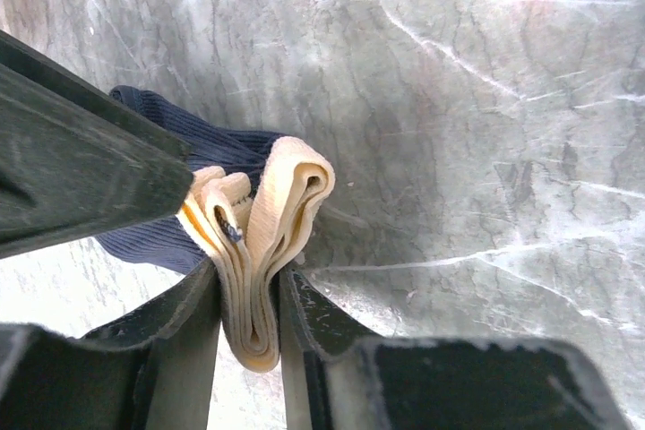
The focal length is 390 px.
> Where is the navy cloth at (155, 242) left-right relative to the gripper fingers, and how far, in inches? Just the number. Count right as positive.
-1.9
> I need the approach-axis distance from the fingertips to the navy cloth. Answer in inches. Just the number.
1.1
